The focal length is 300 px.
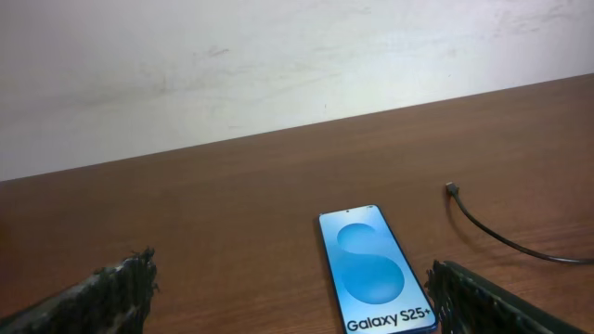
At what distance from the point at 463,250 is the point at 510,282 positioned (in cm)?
4.7

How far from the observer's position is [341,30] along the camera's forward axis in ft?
1.815

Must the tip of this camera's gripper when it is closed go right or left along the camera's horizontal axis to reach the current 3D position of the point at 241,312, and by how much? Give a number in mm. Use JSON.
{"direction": "left", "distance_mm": 52}

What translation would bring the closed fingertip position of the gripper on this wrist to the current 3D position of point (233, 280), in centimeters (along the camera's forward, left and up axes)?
(21.8, 6.6, -8.4)

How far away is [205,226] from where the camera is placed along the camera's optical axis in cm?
39.8

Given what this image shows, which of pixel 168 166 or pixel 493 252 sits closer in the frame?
pixel 493 252

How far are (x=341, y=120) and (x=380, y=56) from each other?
146 mm

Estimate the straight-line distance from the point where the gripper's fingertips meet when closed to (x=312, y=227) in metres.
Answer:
0.274

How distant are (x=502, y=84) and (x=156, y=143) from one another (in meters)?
0.746

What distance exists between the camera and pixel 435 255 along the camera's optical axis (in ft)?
0.997

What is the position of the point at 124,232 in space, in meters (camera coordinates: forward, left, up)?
(0.412, 0.238, -0.089)

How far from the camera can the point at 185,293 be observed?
30.8 cm

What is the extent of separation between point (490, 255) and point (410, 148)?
9.09 inches

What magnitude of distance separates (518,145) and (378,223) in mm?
287

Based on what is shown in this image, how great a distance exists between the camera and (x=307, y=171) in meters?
0.479

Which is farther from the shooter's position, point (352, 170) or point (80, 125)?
point (80, 125)

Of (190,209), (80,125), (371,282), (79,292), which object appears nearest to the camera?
(79,292)

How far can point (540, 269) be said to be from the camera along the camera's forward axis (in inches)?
10.73

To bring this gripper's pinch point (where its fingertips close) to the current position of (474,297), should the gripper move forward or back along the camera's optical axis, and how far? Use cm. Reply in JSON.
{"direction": "back", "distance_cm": 1.8}

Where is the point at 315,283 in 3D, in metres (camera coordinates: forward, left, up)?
(0.296, -0.017, -0.114)

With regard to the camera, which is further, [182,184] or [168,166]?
[168,166]

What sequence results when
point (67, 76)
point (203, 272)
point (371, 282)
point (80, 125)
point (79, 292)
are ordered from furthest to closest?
point (80, 125), point (67, 76), point (203, 272), point (371, 282), point (79, 292)

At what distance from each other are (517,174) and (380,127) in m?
0.240

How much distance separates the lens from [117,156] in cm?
61.7

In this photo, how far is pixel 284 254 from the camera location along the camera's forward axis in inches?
13.19

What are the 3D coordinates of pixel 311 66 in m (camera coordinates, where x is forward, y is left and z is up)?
(0.578, -0.026, 0.195)

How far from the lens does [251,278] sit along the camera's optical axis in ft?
1.025
